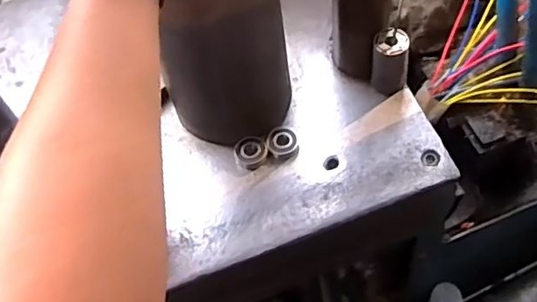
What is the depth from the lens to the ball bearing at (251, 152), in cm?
59.9
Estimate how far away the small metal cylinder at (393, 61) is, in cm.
62.8
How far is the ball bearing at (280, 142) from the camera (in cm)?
61.0
